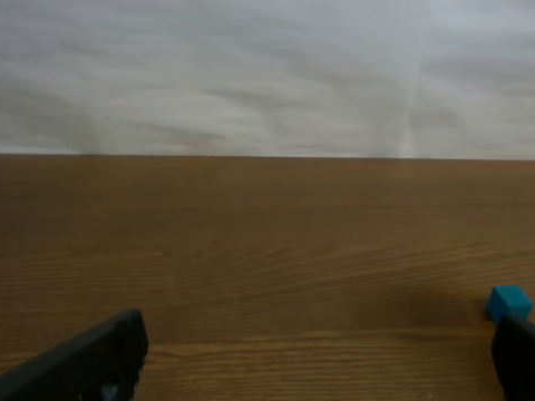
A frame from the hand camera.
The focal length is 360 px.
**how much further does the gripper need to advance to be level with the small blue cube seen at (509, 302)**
0.189 m ahead.

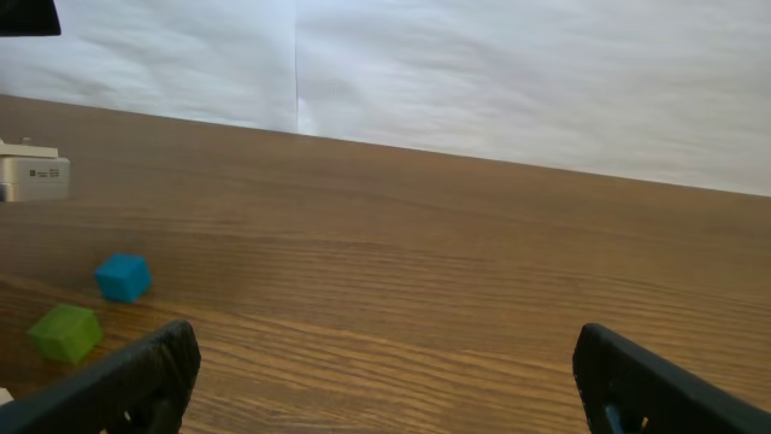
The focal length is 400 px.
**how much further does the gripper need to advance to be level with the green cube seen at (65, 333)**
0.114 m ahead.

